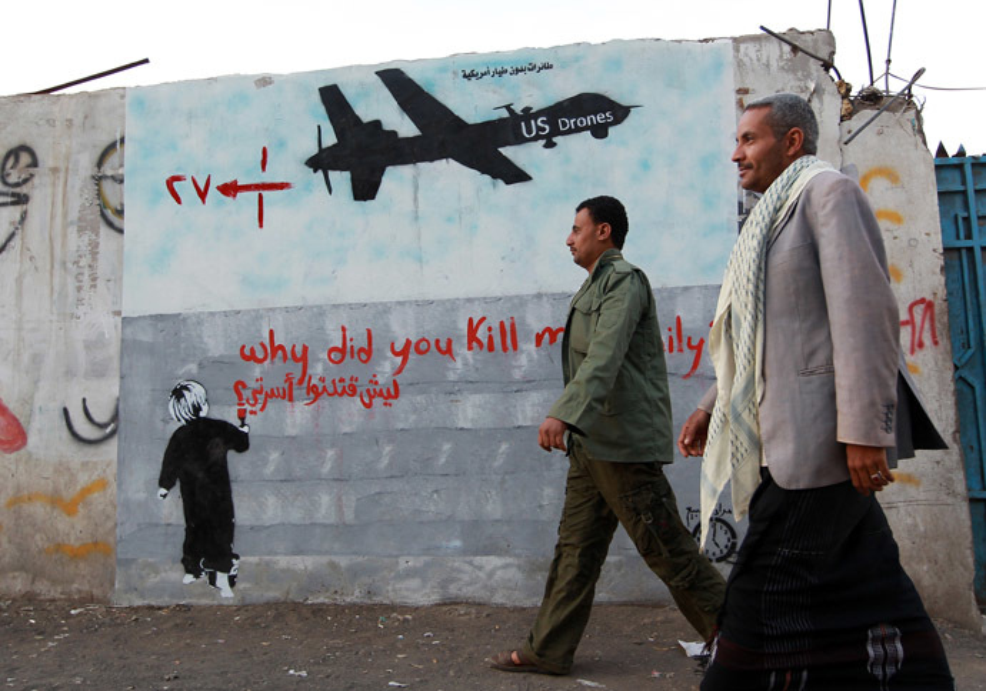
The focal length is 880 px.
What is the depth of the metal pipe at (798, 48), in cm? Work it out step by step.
Edge pixels: (760, 25), (842, 77)
True size ≈ 45.5 cm
Apparent size = √((842 − 760)² + (77 − 25)²) = 97 px
Depth = focal length × true size / apparent size = 880 × 45.5 / 97 = 412.8 cm
